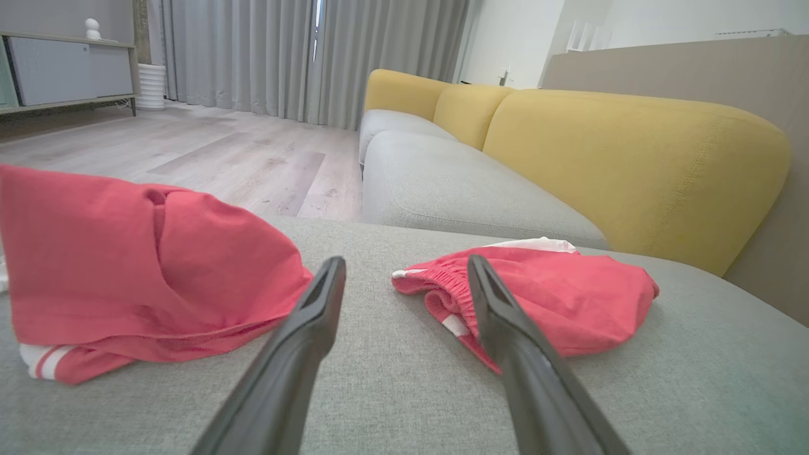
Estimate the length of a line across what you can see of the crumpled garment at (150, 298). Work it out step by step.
Real size ≈ 10.4 cm
Edges: (143, 360), (165, 186)
Size in pixels = √((165 − 143)² + (360 − 186)²) = 175 px
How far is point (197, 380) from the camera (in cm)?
17.7
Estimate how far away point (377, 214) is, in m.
0.743
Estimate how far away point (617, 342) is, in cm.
24.3
